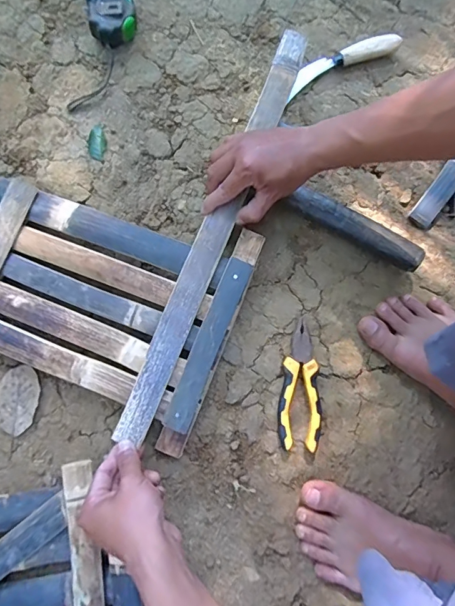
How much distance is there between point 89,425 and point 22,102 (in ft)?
1.502

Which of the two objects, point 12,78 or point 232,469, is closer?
point 232,469

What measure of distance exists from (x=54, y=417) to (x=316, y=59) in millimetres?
610

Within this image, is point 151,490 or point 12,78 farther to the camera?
point 12,78

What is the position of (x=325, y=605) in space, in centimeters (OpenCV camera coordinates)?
(11.9, 36.3, 53.6)

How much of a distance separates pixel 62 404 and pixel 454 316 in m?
0.506

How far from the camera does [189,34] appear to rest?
586mm

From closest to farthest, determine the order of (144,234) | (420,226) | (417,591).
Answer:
(417,591) → (144,234) → (420,226)

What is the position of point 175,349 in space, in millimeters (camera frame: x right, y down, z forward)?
(-60, 53, 492)

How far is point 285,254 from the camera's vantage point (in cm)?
54.9

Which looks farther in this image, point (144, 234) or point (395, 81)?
point (395, 81)

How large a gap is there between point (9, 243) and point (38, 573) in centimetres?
38.8

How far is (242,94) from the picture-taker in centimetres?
59.0

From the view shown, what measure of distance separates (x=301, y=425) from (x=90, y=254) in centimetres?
33.5

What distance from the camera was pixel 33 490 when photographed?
0.515 meters

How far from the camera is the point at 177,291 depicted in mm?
499

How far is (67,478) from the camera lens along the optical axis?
0.490 meters

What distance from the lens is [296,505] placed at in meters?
0.520

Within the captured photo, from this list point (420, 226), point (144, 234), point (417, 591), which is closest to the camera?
point (417, 591)

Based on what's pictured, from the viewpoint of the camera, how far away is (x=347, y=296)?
1.779 ft

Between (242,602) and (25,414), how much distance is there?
13.72 inches

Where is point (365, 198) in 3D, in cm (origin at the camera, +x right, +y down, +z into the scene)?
(19.0, -14.5, 56.4)

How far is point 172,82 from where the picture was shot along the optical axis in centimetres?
57.6
